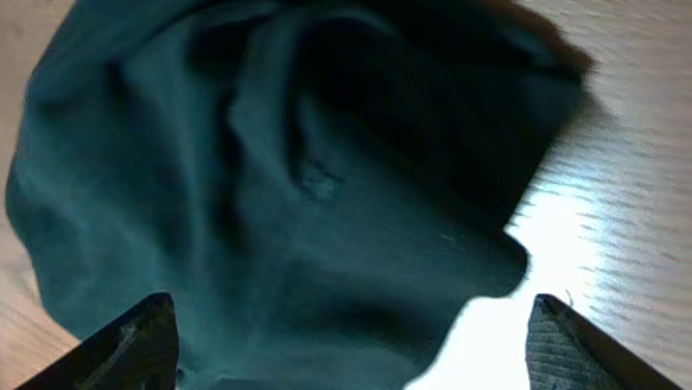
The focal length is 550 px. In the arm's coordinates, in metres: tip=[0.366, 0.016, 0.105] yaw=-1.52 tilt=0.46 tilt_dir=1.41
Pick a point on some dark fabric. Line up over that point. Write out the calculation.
Dark fabric: pixel (294, 115)
Going straight down, the gripper lands at: (462, 187)
Gap right in the picture ≈ -0.047 m
Gap up in the picture ≈ 0.018 m
Picture right, in the arm's axes = (cos(yaw), sin(yaw)) = (cos(-1.52), sin(-1.52)) = (0.051, -0.999)
Picture up, in the arm's axes = (-sin(yaw), cos(yaw)) = (0.999, 0.051)
Move = gap right × picture right + gap up × picture up = -0.047 × (0.051, -0.999) + 0.018 × (0.999, 0.051) = (0.016, 0.048) m
New position = tip + move = (0.366, 0.016) + (0.016, 0.048) = (0.382, 0.064) m
Length of the move = √(0.016² + 0.048²) = 0.051 m
Lined up before the move (within 0.02 m)? 0.051 ≥ 0.02, so no
